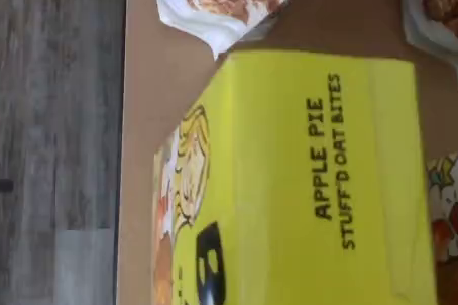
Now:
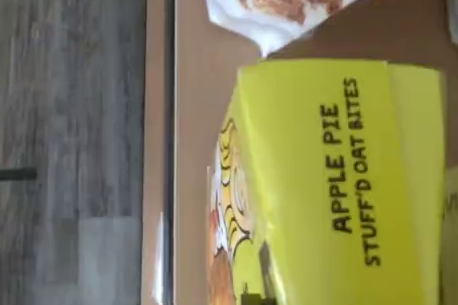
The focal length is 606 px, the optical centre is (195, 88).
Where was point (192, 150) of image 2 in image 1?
[139, 154]
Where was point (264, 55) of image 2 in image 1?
[215, 54]
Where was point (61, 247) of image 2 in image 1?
[37, 261]
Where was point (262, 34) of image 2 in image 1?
[211, 34]
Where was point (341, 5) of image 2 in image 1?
[279, 0]
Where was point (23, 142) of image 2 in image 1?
[0, 154]
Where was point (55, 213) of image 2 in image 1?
[32, 226]
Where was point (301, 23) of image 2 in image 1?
[245, 22]
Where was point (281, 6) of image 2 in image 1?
[225, 4]
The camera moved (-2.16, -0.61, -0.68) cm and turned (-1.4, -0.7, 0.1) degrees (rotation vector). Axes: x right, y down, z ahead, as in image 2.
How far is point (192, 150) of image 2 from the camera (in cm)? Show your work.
Match in image 1: (139, 154)
Lens distortion: small
Without the rotation = (139, 154) rotated by (1.4, 0.7, -0.1) degrees = (147, 139)
Parallax in x = 147 - 192 = -45 px
Pixels from centre = 147 - 195 = -48 px
Depth = (focal length × move right - pixels from centre × move ahead) / parallax = (606 × (-2.16) - (-48) × (-0.68)) / (-45) = (-1308.96 - 32.64) / (-45) = -1341.6 / (-45) = 29.8 cm
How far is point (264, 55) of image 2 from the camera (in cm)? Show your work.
Match in image 1: (215, 54)
Lens distortion: small
Without the rotation = (215, 54) rotated by (1.4, 0.7, -0.1) degrees = (222, 39)
Parallax in x = 222 - 264 = -42 px
Pixels from centre = 222 - 195 = 27 px
Depth = (focal length × move right - pixels from centre × move ahead) / parallax = (606 × (-2.16) - 27 × (-0.68)) / (-42) = (-1308.96 - (-18.36)) / (-42) = -1290.6 / (-42) = 30.7 cm
